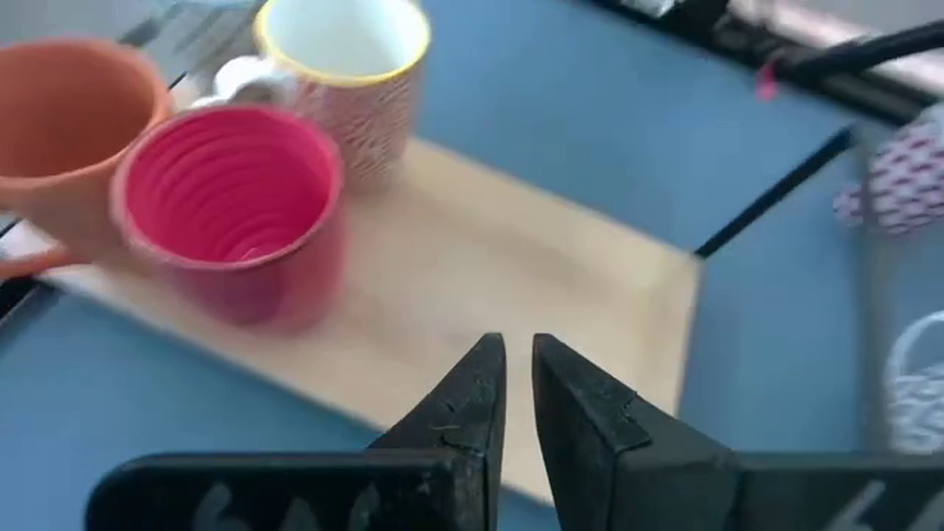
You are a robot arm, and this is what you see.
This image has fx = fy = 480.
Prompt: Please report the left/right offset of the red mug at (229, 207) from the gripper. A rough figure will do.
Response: Just about 13 centimetres left.

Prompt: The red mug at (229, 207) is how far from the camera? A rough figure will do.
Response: About 24 centimetres.

